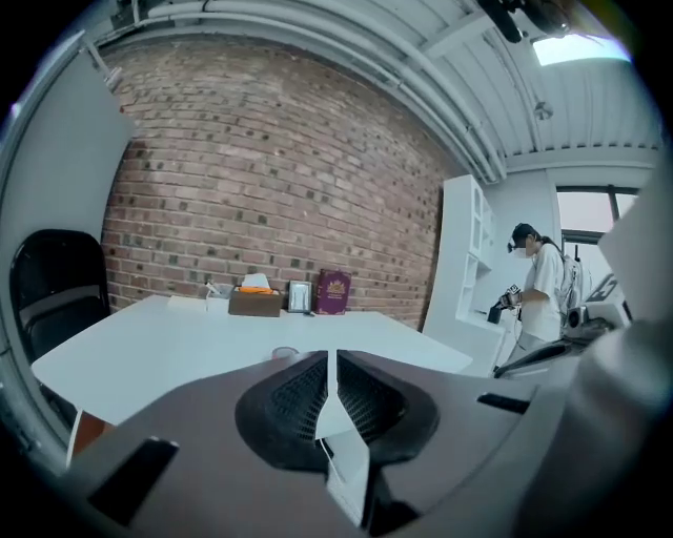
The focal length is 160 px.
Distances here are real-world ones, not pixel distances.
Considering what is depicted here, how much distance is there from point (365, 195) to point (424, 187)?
650 mm

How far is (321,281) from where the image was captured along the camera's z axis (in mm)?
741

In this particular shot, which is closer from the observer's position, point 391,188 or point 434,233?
point 391,188

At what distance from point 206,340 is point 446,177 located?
2072mm

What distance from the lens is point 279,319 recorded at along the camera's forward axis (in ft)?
1.961

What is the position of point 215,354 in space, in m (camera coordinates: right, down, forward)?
(-0.295, 0.209, 0.302)

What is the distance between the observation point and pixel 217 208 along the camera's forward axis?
564 millimetres

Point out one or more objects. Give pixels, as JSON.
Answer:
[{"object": "person", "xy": [542, 284]}]

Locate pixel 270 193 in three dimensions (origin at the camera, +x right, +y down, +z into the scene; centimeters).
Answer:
(-30.3, -34.4, 66.1)

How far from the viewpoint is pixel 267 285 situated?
0.662 m

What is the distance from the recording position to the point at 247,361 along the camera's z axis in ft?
1.041

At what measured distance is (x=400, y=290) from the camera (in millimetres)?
1097

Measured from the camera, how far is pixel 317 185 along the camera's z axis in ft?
2.469

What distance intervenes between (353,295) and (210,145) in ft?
3.518

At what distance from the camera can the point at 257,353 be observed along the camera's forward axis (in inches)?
14.14

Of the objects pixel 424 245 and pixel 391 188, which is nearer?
pixel 391 188

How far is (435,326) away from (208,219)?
160.1 centimetres
